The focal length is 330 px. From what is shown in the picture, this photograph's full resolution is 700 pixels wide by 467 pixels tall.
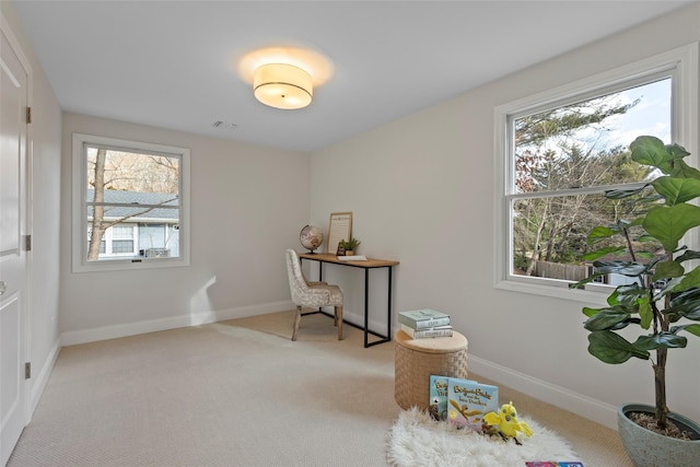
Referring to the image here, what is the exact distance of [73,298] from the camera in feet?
10.6

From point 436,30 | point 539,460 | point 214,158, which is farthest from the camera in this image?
point 214,158

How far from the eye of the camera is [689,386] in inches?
65.5

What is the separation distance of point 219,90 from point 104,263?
2.20m

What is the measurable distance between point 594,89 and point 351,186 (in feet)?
8.25

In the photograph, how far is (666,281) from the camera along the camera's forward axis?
173 cm

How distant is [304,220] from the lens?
4.81m

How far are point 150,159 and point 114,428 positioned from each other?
9.28 ft

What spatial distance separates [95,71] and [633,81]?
358 centimetres

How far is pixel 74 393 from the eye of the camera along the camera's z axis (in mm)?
2244

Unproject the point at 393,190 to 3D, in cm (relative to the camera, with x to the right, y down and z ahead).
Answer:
(46, -45, 343)

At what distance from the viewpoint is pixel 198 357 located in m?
2.89

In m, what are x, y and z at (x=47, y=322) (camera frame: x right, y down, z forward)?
(-2.38, 0.70, 2.57)

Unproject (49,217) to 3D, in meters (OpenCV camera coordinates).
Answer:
(-2.40, -0.13, 2.61)

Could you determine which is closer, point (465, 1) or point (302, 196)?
point (465, 1)

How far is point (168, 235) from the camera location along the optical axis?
3.78 m

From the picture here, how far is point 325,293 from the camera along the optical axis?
3312 millimetres

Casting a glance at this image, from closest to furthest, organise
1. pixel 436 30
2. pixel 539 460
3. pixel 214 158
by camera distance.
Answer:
pixel 539 460 → pixel 436 30 → pixel 214 158

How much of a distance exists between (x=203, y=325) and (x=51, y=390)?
1.63 metres

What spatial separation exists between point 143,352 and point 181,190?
179 centimetres

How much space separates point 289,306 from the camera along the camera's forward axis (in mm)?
4625

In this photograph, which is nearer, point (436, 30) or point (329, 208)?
point (436, 30)
